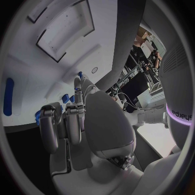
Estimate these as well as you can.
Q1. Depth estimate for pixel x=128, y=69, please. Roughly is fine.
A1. Approx. 50 inches

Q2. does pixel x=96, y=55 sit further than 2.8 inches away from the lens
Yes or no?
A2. Yes

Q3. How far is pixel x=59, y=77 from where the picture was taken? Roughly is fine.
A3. Approx. 4 inches

